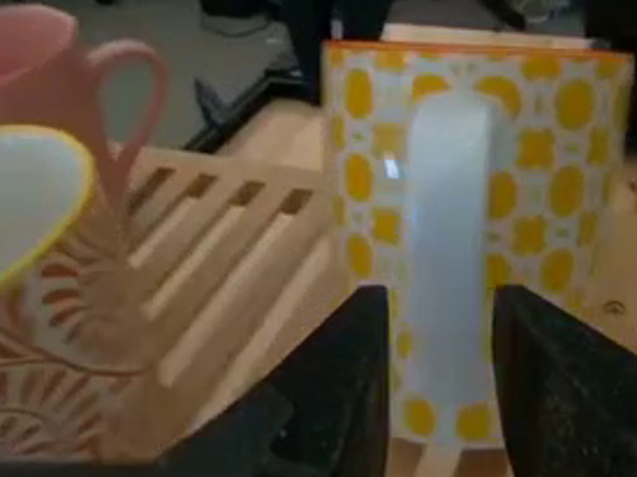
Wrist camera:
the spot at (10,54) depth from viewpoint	0.322 metres
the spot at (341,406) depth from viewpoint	0.070 metres
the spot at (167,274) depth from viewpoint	0.324 metres
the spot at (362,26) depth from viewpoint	0.202 metres
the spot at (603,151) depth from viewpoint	0.178 metres
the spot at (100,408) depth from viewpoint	0.203 metres
